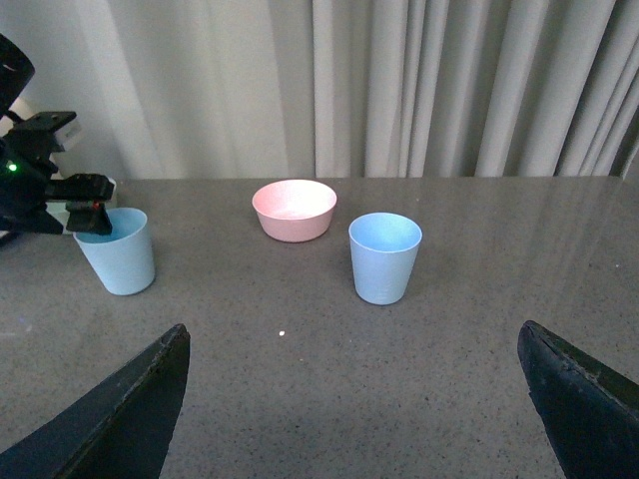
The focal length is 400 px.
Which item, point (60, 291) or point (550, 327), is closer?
point (550, 327)

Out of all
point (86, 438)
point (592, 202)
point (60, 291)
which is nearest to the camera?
point (86, 438)

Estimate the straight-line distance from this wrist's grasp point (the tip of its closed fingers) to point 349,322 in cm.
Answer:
32.8

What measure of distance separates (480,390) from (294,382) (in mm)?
167

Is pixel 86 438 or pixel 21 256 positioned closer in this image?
pixel 86 438

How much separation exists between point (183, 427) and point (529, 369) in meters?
0.307

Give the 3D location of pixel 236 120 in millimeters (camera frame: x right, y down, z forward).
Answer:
(-143, -213, 681)

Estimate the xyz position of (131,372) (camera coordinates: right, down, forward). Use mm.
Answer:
(-37, 26, 79)

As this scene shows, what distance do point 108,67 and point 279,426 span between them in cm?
60.1

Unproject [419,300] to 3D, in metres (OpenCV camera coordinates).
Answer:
(0.113, 0.064, 0.450)

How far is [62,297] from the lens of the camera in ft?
1.504

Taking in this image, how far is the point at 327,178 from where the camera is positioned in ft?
2.392

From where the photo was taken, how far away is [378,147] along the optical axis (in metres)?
0.696

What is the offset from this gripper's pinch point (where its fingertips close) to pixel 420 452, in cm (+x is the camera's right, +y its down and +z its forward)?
(7.1, 14.0, 20.6)

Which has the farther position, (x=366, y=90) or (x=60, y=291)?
(x=366, y=90)

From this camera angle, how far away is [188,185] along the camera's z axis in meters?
0.705

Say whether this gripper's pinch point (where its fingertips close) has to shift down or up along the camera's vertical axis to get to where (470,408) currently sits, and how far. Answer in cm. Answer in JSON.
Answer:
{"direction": "down", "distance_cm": 11.8}

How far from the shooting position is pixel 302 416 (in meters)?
0.333

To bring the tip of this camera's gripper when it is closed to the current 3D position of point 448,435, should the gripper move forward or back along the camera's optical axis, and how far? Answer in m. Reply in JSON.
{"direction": "forward", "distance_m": 0.217}

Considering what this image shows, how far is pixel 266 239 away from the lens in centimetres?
55.9

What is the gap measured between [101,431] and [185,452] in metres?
0.285

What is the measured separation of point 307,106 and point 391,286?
14.79 inches

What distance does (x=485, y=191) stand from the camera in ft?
2.231

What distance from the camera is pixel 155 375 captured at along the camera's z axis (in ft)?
0.263

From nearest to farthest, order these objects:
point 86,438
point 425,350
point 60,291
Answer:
point 86,438 → point 425,350 → point 60,291

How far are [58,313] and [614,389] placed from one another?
1.651 ft

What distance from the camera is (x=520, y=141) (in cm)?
71.8
